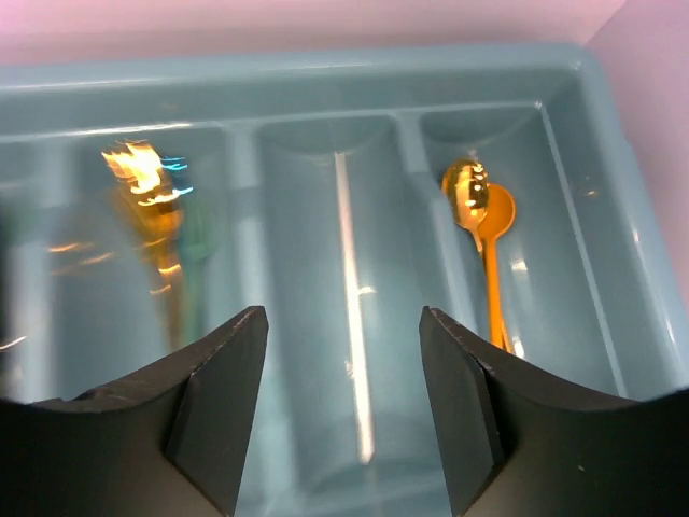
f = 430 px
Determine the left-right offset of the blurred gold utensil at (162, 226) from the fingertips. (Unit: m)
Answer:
0.129 to the left
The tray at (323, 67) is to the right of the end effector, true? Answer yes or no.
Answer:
no
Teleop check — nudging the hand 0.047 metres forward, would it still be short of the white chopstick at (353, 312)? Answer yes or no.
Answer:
yes
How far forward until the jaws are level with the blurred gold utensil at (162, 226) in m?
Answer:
0.132
